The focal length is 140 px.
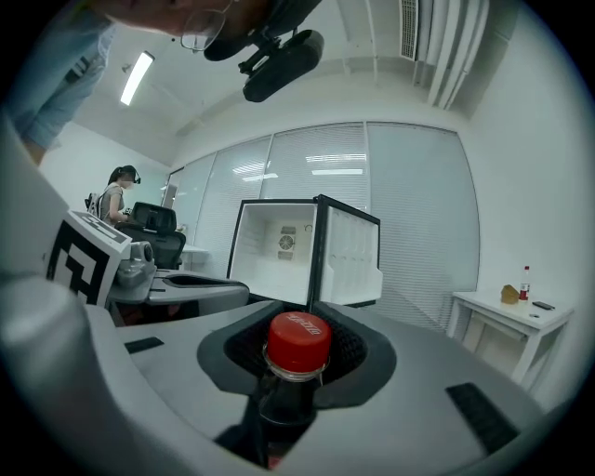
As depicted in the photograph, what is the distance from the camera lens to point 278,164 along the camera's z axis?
1.46 meters

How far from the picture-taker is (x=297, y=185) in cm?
134.2

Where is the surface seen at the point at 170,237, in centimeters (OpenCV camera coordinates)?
(-90.0, 3.4, 77.7)

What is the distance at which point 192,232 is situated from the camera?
1.81 m

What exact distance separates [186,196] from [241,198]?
140.3cm

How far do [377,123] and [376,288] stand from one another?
159.2 centimetres

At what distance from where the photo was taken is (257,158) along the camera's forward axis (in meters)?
1.57

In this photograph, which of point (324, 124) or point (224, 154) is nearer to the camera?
point (324, 124)

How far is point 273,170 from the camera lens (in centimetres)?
146.3

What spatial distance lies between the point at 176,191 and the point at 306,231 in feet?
10.19

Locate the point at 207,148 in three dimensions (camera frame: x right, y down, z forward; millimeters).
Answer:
(-1646, -1516, 2032)

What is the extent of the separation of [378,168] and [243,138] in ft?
6.05

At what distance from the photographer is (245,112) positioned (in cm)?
185.1

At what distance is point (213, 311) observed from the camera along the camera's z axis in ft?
0.37

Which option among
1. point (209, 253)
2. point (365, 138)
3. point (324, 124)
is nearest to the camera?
point (365, 138)

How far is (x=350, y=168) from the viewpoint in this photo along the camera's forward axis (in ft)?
3.90

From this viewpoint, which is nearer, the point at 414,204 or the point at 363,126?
the point at 414,204
